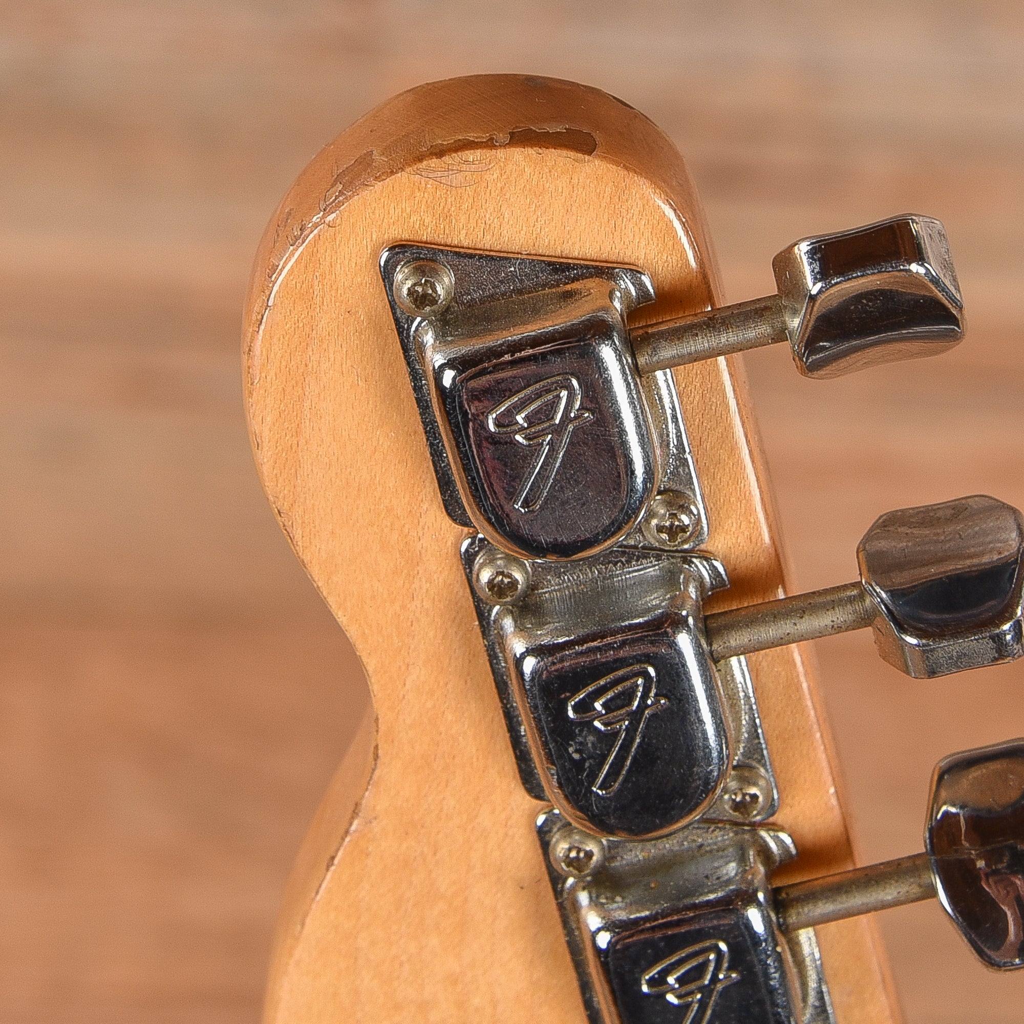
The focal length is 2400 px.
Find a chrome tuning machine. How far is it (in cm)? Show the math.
Pixel: (606, 387)
Edge pixels: (426, 424), (958, 289)
Apparent size = sqrt((958 - 426)**2 + (424 - 289)**2) = 549 px
Real size ~ 4.4 cm
Distance from the camera = focal length * real size / apparent size = 2400 * 4.4 / 549 = 19.2 cm
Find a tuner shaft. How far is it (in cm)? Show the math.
Pixel: (855, 892)
Edge pixels: (777, 912), (931, 873)
Apparent size = sqrt((931 - 777)**2 + (912 - 873)**2) = 159 px
Real size ~ 1.4 cm
Distance from the camera = focal length * real size / apparent size = 2400 * 1.4 / 159 = 21.1 cm
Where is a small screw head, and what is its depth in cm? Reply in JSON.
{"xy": [670, 520], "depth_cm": 20.6}
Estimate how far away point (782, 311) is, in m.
0.191
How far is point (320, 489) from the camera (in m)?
0.207
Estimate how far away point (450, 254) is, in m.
0.195
